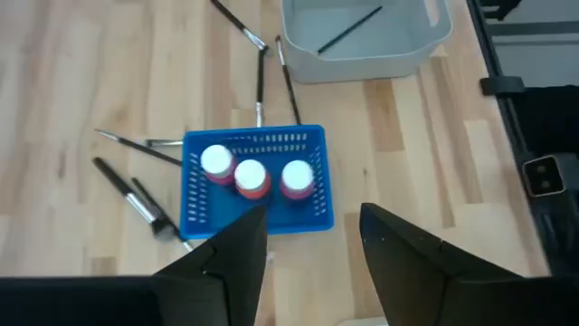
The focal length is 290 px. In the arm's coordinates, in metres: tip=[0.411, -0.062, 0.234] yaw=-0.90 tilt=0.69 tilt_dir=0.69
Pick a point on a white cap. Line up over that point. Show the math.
White cap: pixel (298, 172)
Spot straight below the gripper: (304, 253)
Offset right in the image ≈ -0.006 m
Offset up in the image ≈ 0.063 m
Image right, in the arm's axes = (cos(yaw), sin(yaw)) = (cos(-0.90), sin(-0.90)) = (0.622, -0.783)
Image up, in the arm's axes = (-sin(yaw), cos(yaw)) = (0.783, 0.622)
Move = offset right × image right + offset up × image up = -0.006 × (0.622, -0.783) + 0.063 × (0.783, 0.622) = (0.046, 0.044) m
Target = tip + move = (0.411, -0.062) + (0.046, 0.044) = (0.457, -0.018) m
Distance to move = √(0.046² + 0.044²) = 0.064 m
Lined up before moving (within 0.02 m)? 0.064 ≥ 0.02, so no
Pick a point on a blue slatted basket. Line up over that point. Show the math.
Blue slatted basket: pixel (276, 145)
Spot straight below the gripper: (304, 253)
Offset right in the image ≈ -0.032 m
Offset up in the image ≈ 0.122 m
Image right, in the arm's axes = (cos(yaw), sin(yaw)) = (cos(-0.90), sin(-0.90)) = (0.622, -0.783)
Image up, in the arm's axes = (-sin(yaw), cos(yaw)) = (0.783, 0.622)
Move = offset right × image right + offset up × image up = -0.032 × (0.622, -0.783) + 0.122 × (0.783, 0.622) = (0.076, 0.101) m
Target = tip + move = (0.411, -0.062) + (0.076, 0.101) = (0.487, 0.039) m
Distance to move = √(0.076² + 0.101²) = 0.126 m
Lined up before moving (within 0.02 m)? 0.126 ≥ 0.02, so no
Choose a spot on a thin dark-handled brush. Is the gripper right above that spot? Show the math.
Thin dark-handled brush: pixel (360, 22)
Spot straight below the gripper: (304, 253)
Offset right in the image ≈ 0.088 m
Offset up in the image ≈ 0.323 m
Image right, in the arm's axes = (cos(yaw), sin(yaw)) = (cos(-0.90), sin(-0.90)) = (0.622, -0.783)
Image up, in the arm's axes = (-sin(yaw), cos(yaw)) = (0.783, 0.622)
Move = offset right × image right + offset up × image up = 0.088 × (0.622, -0.783) + 0.323 × (0.783, 0.622) = (0.308, 0.132) m
Target = tip + move = (0.411, -0.062) + (0.308, 0.132) = (0.719, 0.070) m
Distance to move = √(0.308² + 0.132²) = 0.335 m
Lined up (within 0.02 m)? 0.335 ≥ 0.02, so no
